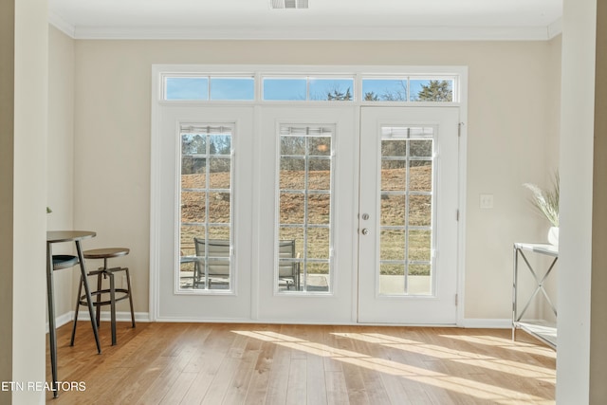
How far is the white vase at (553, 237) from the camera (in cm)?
349.6
